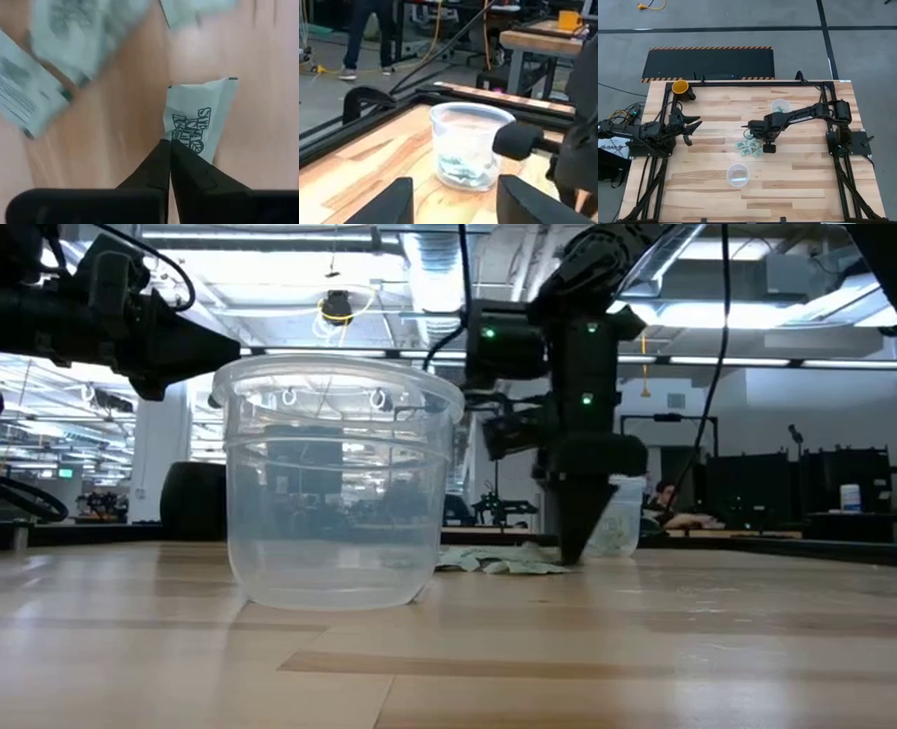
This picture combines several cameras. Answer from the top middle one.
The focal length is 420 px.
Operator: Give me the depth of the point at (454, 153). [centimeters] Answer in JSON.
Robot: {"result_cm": 49.5}
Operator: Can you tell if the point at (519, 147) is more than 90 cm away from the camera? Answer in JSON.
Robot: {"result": false}
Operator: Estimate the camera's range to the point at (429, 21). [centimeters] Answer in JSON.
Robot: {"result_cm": 445.6}
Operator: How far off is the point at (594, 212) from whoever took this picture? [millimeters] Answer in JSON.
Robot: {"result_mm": 409}
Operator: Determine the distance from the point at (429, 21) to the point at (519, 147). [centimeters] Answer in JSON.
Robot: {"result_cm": 417.5}
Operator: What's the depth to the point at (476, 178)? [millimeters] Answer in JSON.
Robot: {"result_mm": 503}
